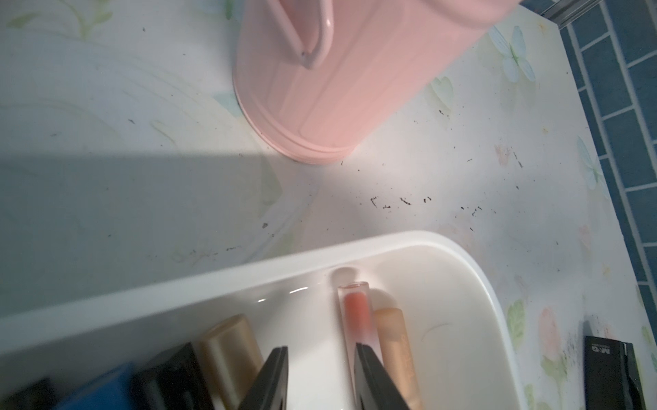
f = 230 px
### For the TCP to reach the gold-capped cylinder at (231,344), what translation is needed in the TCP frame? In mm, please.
left: 38 millimetres / up: 0 millimetres / forward: 2 millimetres

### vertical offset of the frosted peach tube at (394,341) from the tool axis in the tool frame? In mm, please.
down: 27 millimetres

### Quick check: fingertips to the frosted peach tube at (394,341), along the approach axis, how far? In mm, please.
23 millimetres

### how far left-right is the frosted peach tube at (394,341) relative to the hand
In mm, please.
right: 41 millimetres

